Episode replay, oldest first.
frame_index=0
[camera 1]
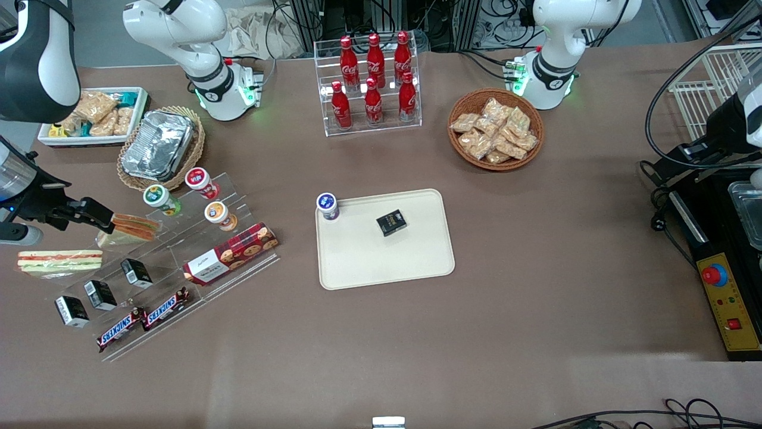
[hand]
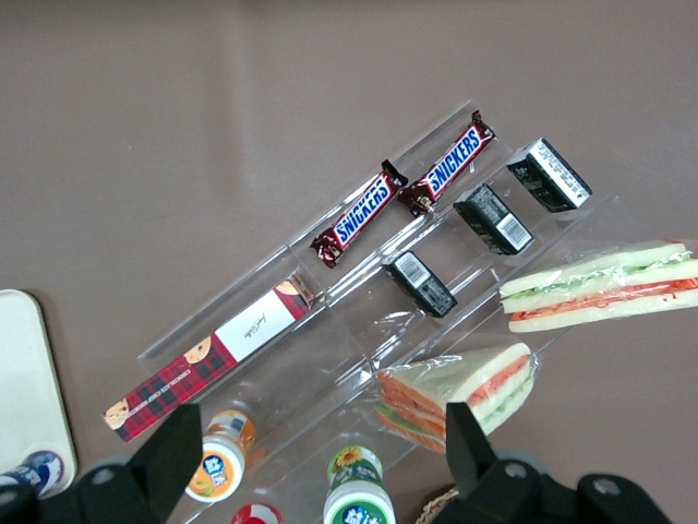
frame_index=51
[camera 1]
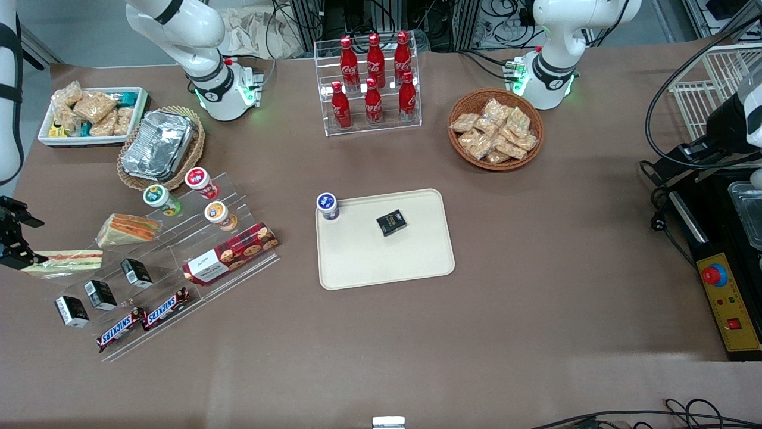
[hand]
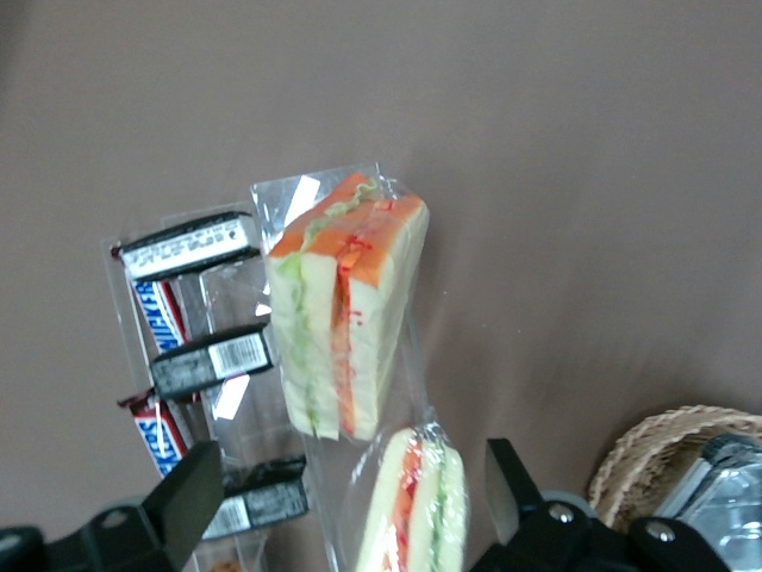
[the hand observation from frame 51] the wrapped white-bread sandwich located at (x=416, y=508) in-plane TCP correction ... Right: 0.025 meters, then down: 0.075 meters.
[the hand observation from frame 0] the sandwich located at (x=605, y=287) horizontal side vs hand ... Right.
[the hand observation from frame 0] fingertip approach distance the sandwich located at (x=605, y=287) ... 0.178 meters.
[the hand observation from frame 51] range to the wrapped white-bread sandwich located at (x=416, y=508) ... 0.242 meters.
